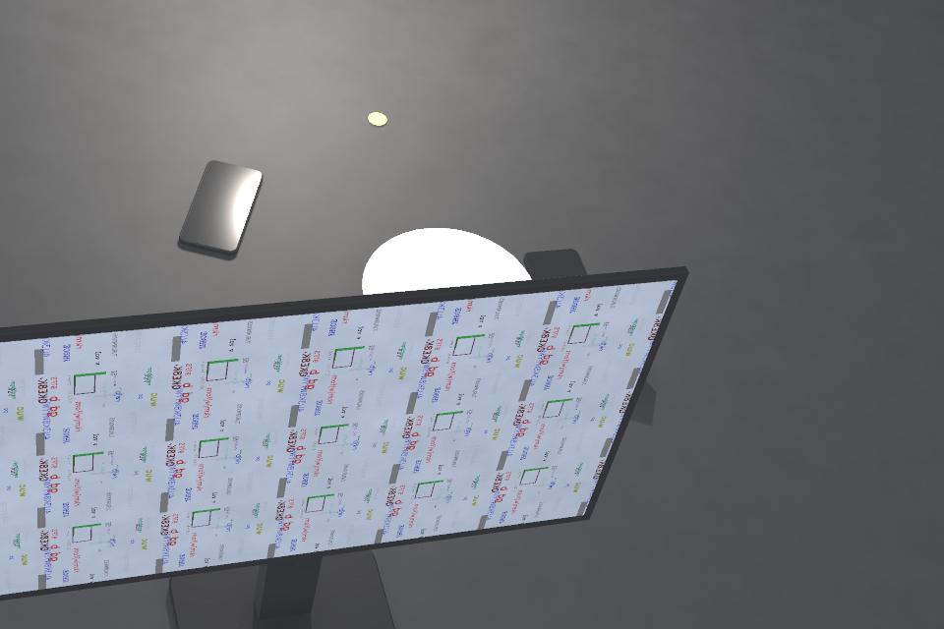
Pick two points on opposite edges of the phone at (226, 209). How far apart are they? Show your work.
Actual size: about 7.3 cm
Endpoints: (194, 198), (249, 217)
Apparent size = sqrt((249 - 194)^2 + (217 - 198)^2) = 58 px
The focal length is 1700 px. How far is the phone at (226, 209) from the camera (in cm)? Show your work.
Depth = focal length * actual size / apparent size = 1700 * 7.3 / 58 = 214.0 cm
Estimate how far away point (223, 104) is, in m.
2.248
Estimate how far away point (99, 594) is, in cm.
173.2
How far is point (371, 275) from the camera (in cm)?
207.0
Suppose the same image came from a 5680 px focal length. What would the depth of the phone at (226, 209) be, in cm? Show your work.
Depth = focal length * actual size / apparent size = 5680 * 7.3 / 58 = 714.9 cm
